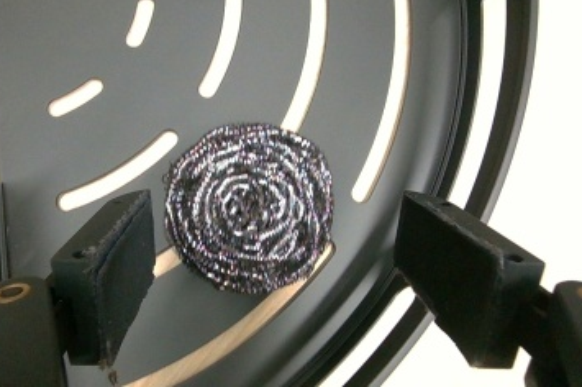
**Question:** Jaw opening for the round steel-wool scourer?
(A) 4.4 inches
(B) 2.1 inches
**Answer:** (B) 2.1 inches

